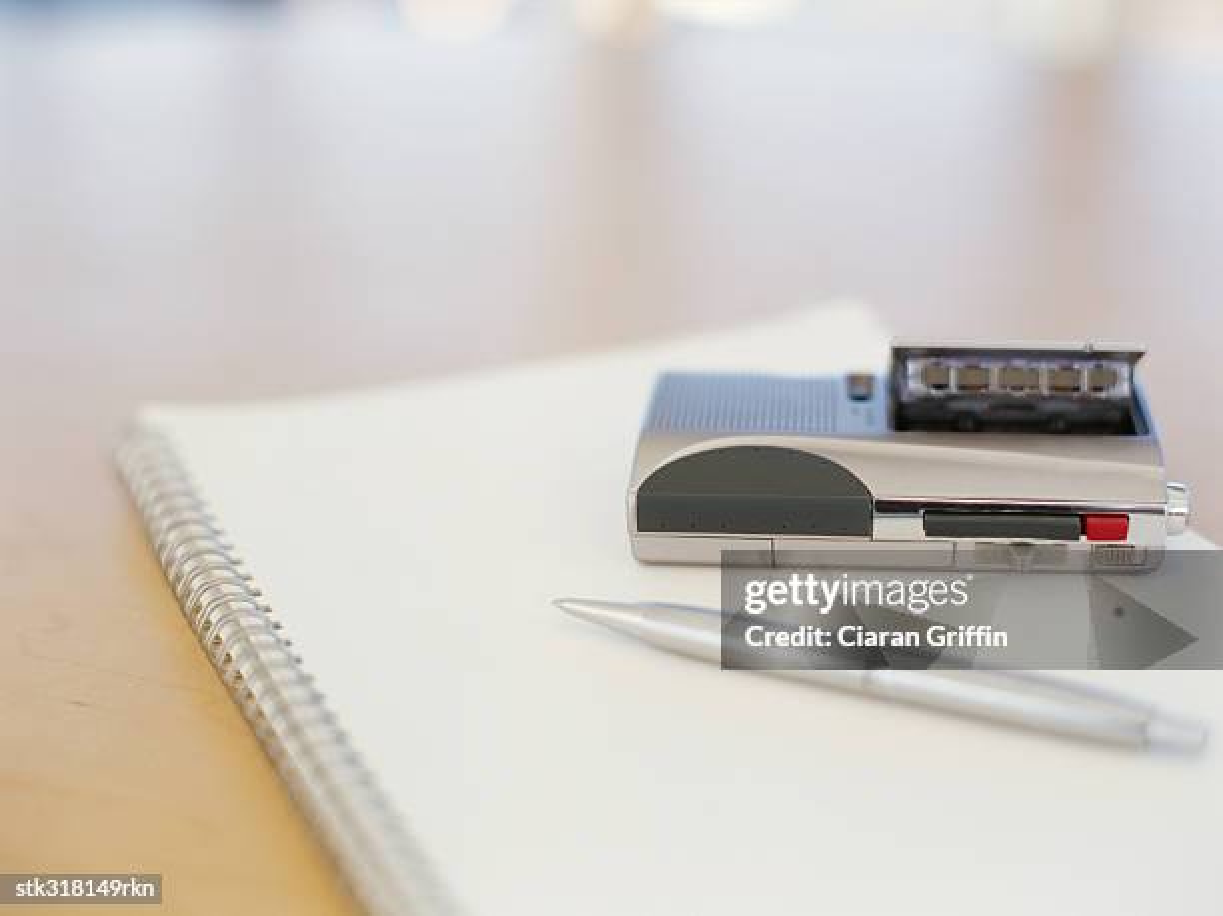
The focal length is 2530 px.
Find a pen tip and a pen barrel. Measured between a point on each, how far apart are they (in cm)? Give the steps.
Pen tip: at (600, 611), depth: about 53.3 cm
Pen barrel: at (1016, 703), depth: about 49.1 cm
Difference in the image plane: about 8.2 cm
Depth difference = 53.3 - 49.1 = 4.2 cm
Straight-line distance = sqrt(difference in the image plane^2 + depth difference^2) = sqrt(8.2^2 + 4.2^2) = 9.2 cm
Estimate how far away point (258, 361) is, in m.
0.721
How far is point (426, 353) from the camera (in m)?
0.722
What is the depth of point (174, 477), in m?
0.599
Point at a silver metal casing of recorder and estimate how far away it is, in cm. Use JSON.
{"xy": [912, 465], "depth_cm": 54.2}
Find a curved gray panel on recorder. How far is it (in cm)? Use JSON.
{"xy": [754, 495], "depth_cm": 54.3}
